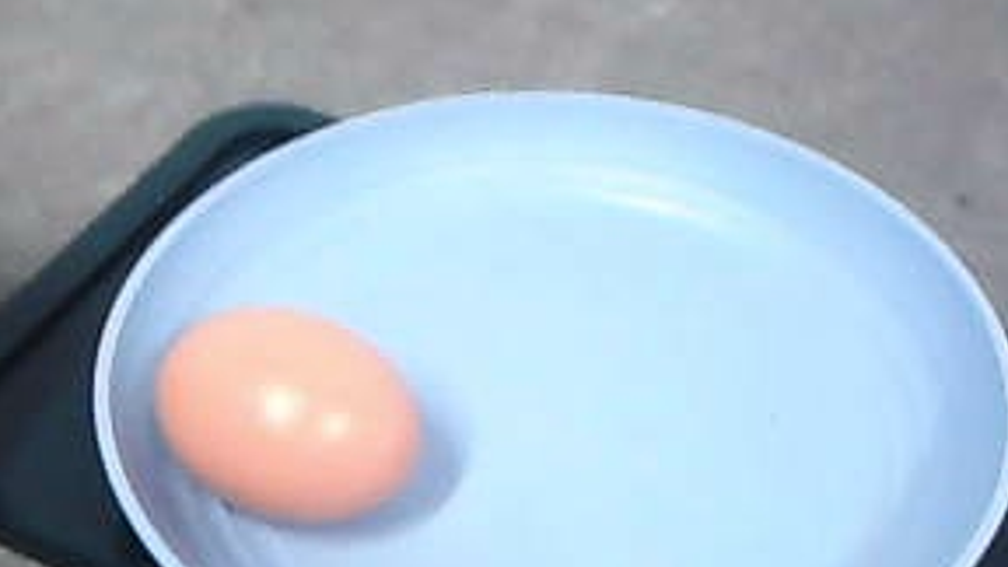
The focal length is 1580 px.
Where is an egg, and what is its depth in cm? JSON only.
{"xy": [281, 407], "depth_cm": 31.4}
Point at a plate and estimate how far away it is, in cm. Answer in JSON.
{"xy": [708, 376], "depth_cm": 37.2}
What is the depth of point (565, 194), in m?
0.412
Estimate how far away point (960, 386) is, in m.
0.350
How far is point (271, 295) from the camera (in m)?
0.381
